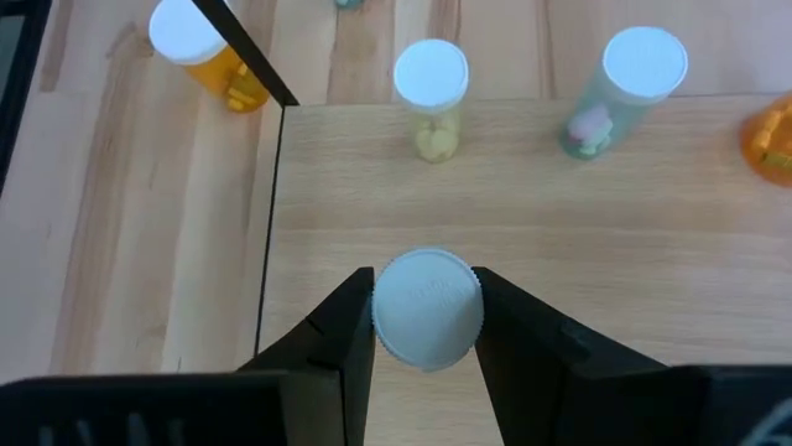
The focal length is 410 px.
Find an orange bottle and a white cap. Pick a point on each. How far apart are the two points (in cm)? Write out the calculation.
Orange bottle: at (765, 134), depth ≈ 17.2 cm
White cap: at (427, 307), depth ≈ 9.0 cm
Difference across the image ≈ 16.2 cm
Depth difference = 17.2 − 9.0 = 8.2 cm
Total distance = √(difference across the image² + depth difference²) = √(16.2² + 8.2²) = 18.2 cm
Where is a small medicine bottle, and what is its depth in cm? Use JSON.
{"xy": [430, 72], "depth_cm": 13.9}
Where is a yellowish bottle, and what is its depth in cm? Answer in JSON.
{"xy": [188, 42], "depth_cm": 20.9}
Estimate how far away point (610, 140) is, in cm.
17.3
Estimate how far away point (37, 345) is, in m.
0.252
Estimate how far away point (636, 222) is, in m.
0.179
